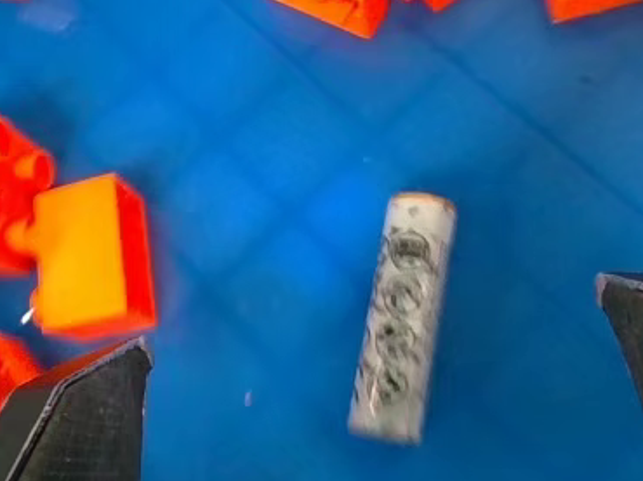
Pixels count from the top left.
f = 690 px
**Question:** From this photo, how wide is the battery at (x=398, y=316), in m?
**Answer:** About 0.013m.

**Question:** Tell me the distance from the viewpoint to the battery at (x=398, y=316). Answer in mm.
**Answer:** Maybe 130mm.

